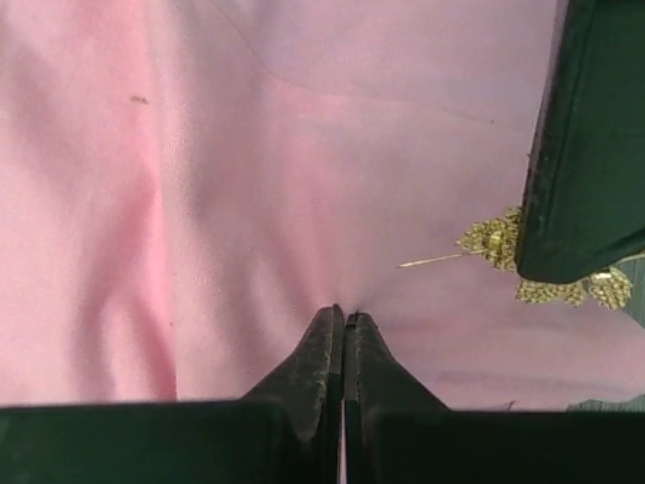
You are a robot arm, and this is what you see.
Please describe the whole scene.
A wrinkled pink cloth fills most of the view, with soft folds running down its left side. A dark green-black object with a rounded corner sits at the upper right, partly covering a gold, textured ornament with a thin pointed end. The dark tips of a gripper come in from the bottom edge.
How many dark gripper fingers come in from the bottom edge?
Two
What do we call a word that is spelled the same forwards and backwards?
It is called a palindrome.
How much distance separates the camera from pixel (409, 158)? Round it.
Around 0.19 m.
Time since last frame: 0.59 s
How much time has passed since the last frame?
0.59 s
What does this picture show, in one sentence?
It shows a gripper's dark pointed tips over a pink cloth, near a gold ornamental item and a dark object with a rounded corner.
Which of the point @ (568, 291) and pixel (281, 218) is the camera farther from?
Pixel (281, 218) is further away.
